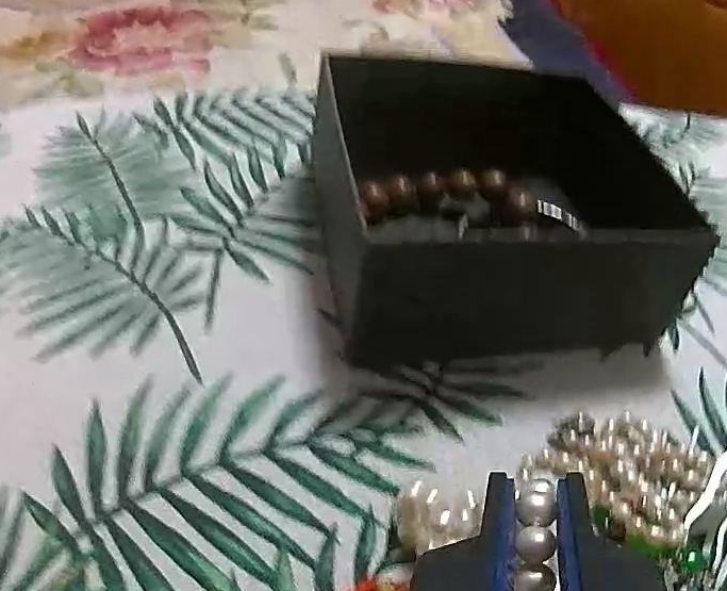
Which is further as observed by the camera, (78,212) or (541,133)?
(541,133)

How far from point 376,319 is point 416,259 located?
2.7 cm

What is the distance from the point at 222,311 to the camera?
0.769ft

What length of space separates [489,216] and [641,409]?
10.7 centimetres

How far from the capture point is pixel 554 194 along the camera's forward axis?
309 millimetres

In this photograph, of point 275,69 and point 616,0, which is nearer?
point 275,69

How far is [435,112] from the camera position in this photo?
11.46 inches

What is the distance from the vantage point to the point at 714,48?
1427mm

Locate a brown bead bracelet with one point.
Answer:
[448,193]

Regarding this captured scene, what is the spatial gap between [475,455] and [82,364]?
0.136m

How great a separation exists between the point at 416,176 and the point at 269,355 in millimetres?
129

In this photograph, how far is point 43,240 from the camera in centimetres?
25.3

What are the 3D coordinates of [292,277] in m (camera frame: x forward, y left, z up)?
(0.251, 0.028, 0.007)

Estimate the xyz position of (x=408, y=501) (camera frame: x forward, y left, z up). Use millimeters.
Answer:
(182, -11, -59)

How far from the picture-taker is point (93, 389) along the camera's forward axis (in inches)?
8.05

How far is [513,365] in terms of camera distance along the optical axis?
22.9 centimetres

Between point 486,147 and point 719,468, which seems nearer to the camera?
point 719,468

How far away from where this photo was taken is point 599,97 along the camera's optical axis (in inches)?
10.94
